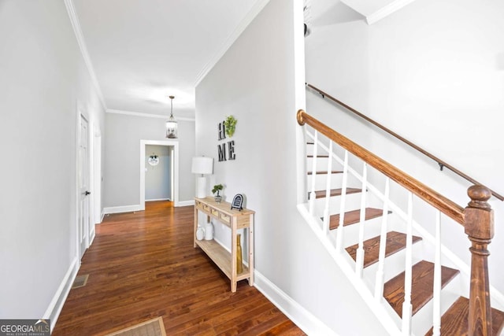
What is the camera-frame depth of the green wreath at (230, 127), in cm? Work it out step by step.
Edges: (230, 115), (230, 137)
Real span parallel to the image plane ≈ 28.9 cm
Span in pixels = 137 − 115 = 22 px
Focal length ≈ 210 px
Depth = focal length × real span / span in pixels = 210 × 28.9 / 22 = 275.9 cm
